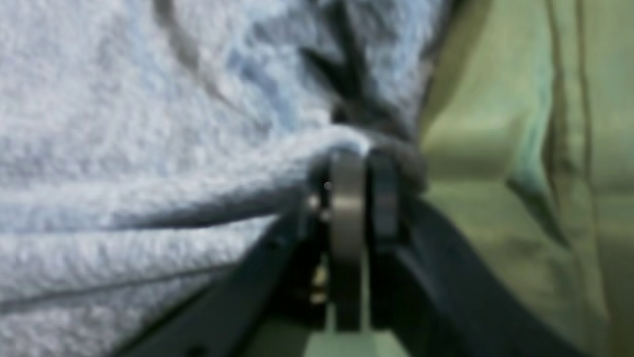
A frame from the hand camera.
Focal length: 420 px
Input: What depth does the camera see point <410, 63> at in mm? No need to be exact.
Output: 174 mm.
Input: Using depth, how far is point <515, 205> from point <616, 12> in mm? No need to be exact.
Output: 90 mm.
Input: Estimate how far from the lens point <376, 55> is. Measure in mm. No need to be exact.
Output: 182 mm.
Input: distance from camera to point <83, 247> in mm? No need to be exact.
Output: 165 mm.
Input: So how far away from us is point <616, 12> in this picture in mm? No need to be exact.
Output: 160 mm.
